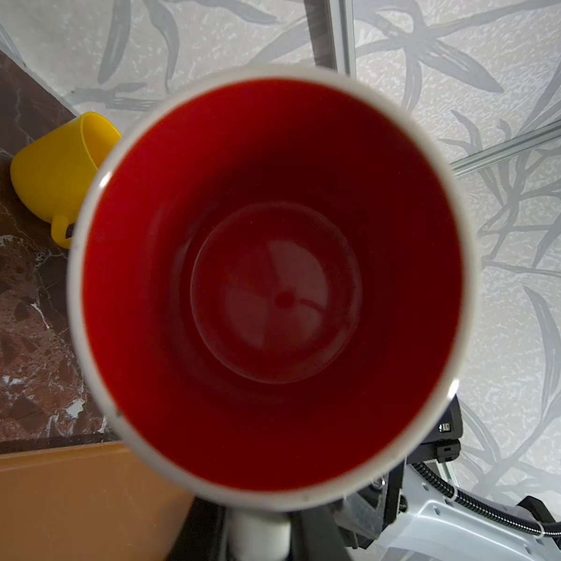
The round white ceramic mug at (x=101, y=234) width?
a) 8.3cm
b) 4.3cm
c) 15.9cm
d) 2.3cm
a
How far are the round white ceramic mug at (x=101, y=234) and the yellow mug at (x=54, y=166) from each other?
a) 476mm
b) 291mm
b
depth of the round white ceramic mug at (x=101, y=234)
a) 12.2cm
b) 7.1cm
b
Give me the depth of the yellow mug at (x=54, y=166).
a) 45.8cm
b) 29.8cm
b
